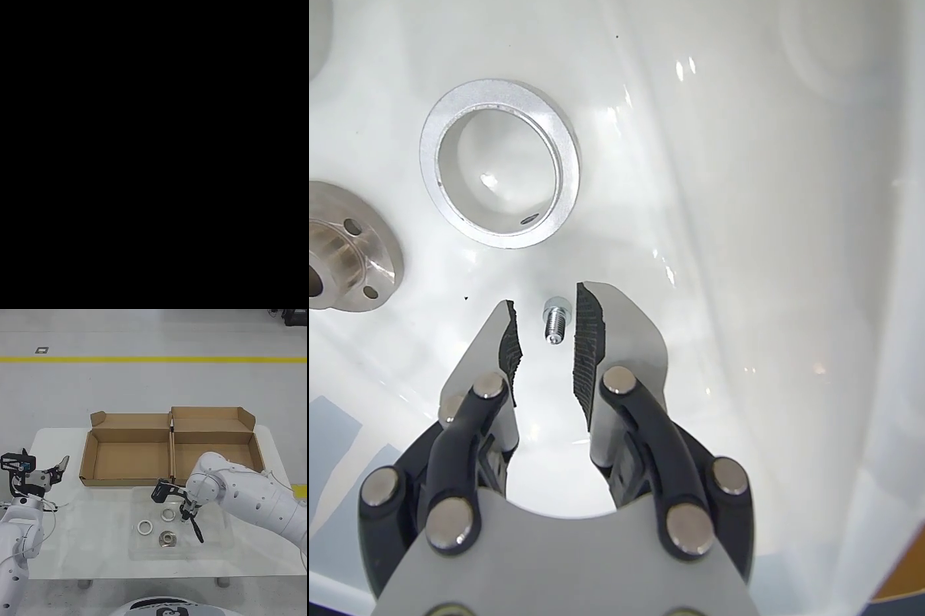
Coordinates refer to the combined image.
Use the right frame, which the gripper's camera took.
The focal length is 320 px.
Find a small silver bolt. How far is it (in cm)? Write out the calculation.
Position in the image: (553, 321)
Opposite edges: (557, 296), (557, 344)
Apparent span = 344 - 296 = 48 px
True span ~ 2.1 cm
Depth = focal length * true span / apparent span = 320 * 2.1 / 48 = 14.0 cm
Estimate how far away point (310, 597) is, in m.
0.118
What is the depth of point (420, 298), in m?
0.148
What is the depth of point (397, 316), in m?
0.156
